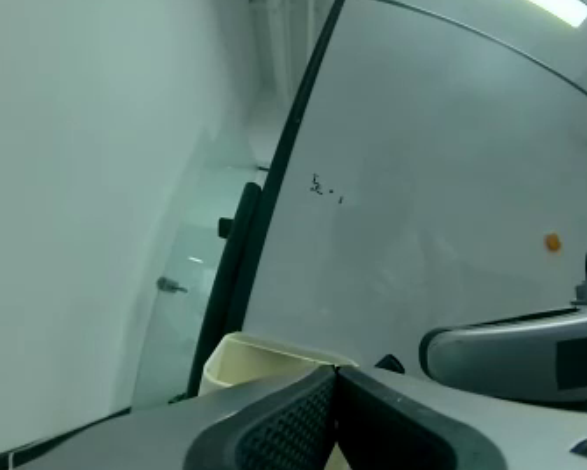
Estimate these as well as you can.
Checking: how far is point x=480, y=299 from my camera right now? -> Close to 29.2 centimetres.
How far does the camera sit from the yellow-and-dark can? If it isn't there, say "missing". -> missing
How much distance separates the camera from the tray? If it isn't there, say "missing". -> I'd say 22.3 centimetres.
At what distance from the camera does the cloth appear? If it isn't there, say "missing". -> missing
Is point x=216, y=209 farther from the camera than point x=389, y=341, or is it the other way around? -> point x=216, y=209
